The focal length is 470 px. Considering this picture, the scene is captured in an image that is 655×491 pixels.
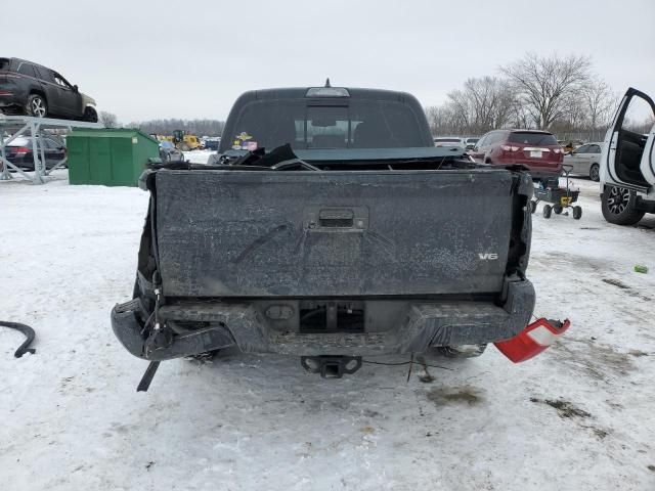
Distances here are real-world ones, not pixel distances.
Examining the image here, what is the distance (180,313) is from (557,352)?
3073mm

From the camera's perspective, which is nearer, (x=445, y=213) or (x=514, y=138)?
(x=445, y=213)

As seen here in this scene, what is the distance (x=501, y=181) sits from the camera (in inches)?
95.0

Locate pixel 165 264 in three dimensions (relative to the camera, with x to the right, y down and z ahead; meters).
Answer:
(-0.84, 0.10, 2.42)

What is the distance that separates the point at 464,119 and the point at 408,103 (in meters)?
73.9

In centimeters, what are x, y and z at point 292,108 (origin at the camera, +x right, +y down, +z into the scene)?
(-33, -128, 436)

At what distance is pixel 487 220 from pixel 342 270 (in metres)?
0.81

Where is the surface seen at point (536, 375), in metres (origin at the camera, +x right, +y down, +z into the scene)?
(1.55, 0.97, 3.45)

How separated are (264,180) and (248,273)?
1.62 ft

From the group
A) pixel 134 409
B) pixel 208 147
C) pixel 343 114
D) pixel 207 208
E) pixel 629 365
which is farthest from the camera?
pixel 208 147

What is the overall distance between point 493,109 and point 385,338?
2791 inches

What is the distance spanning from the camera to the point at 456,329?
2.41 m

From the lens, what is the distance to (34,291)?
5141 millimetres

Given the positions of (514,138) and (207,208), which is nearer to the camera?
(207,208)

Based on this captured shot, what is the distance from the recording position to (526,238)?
2.51m

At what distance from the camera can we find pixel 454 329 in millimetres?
2408

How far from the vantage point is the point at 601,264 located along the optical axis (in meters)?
6.64

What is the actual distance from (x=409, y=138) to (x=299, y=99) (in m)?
1.10

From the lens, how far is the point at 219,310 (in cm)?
241

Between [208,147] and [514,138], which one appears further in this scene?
[208,147]

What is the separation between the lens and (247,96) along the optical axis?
4.38 metres

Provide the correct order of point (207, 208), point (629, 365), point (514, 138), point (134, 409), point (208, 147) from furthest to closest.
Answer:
point (208, 147)
point (514, 138)
point (629, 365)
point (134, 409)
point (207, 208)

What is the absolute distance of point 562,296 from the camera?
520 cm
